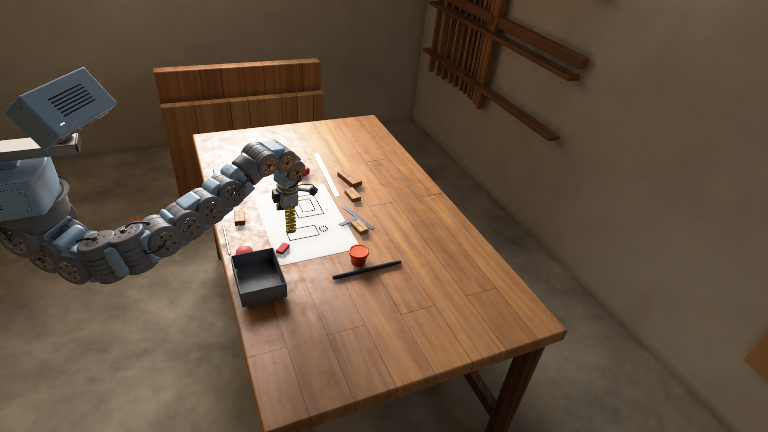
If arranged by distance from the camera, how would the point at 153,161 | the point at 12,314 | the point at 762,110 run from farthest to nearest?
the point at 153,161
the point at 12,314
the point at 762,110

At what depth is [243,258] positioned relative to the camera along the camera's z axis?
5.175ft

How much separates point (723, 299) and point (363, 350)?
1641 mm

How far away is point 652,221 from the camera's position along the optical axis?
2278mm

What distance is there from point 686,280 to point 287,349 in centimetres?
184.3

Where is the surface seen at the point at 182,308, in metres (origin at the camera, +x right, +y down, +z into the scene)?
(-1.010, 0.464, 2.394)

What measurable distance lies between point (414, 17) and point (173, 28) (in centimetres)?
180.0

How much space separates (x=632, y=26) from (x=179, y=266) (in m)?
2.577

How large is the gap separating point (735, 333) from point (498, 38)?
198.5cm

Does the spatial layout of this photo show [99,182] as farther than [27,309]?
Yes

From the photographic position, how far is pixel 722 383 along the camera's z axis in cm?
210.1

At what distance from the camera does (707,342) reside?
2.131 metres

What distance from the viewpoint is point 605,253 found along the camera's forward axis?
257.9 cm

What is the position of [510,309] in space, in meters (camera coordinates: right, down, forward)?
(0.410, 0.303, 1.546)

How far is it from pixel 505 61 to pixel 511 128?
0.425 m

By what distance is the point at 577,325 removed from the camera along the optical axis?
2.519 m

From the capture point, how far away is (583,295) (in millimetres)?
2705

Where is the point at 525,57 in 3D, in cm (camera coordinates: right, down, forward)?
(81.0, -90.7, 273.4)

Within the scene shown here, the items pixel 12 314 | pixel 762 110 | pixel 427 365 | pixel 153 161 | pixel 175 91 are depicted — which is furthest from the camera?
pixel 153 161

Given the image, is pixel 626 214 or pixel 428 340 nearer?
pixel 428 340

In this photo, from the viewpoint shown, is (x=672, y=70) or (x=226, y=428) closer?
(x=226, y=428)

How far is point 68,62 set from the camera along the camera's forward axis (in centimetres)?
305.9

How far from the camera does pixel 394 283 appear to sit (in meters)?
1.598
